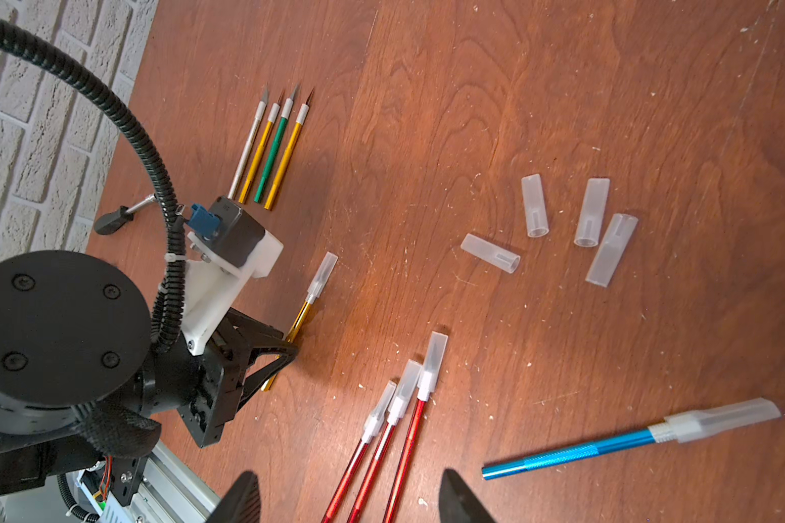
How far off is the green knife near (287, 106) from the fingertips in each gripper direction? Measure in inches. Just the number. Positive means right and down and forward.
-2.8, -3.8, +14.1
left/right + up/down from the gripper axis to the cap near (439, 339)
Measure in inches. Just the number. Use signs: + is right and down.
+2.5, +1.9
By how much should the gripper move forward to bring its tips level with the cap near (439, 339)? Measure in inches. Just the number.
5.7
